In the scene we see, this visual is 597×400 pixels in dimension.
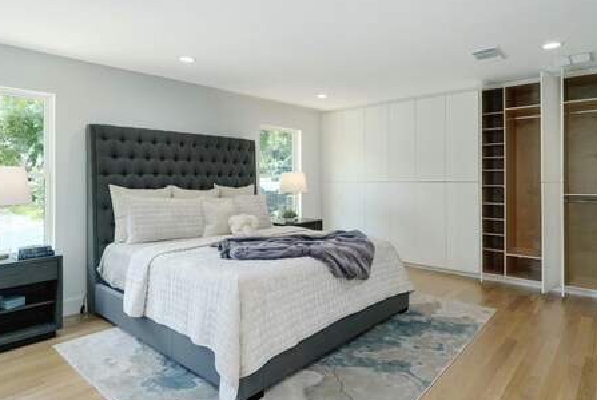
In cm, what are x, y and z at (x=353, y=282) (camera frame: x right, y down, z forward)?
(41, 60, 279)

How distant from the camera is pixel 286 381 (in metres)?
2.33

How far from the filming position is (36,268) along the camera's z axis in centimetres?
291

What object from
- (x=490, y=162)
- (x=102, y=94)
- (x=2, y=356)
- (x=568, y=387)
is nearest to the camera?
(x=568, y=387)

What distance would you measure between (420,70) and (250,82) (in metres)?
1.85

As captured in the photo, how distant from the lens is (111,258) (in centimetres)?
323

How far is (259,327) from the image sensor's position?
6.87ft

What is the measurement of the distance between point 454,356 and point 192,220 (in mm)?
2454

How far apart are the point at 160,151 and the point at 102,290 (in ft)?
4.72

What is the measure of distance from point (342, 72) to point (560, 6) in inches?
76.6

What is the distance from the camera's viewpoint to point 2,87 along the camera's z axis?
121 inches

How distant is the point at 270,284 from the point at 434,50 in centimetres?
241

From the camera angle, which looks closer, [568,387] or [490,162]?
[568,387]

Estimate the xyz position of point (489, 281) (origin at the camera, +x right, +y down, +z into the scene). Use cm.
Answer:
(228, 96, 448)

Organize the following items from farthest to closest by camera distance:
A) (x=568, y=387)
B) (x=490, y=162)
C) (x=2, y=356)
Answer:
(x=490, y=162) > (x=2, y=356) > (x=568, y=387)

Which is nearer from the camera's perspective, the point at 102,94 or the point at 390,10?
the point at 390,10

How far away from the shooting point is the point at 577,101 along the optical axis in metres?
3.87

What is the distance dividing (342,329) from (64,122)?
9.79ft

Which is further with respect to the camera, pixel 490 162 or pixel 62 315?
pixel 490 162

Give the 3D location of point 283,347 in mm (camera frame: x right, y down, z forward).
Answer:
(-83, 836, 2190)

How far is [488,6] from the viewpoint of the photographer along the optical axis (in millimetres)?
2302

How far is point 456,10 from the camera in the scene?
2.36 meters

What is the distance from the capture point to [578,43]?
302 centimetres
